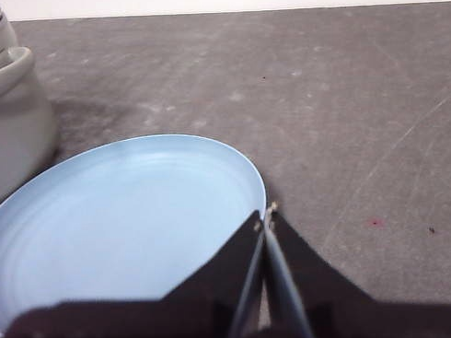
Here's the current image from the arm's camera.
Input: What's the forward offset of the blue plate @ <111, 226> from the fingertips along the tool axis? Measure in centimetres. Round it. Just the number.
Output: 15
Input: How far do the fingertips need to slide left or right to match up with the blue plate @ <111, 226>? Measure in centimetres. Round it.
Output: 11 left
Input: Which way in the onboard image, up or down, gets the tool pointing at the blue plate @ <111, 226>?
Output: down
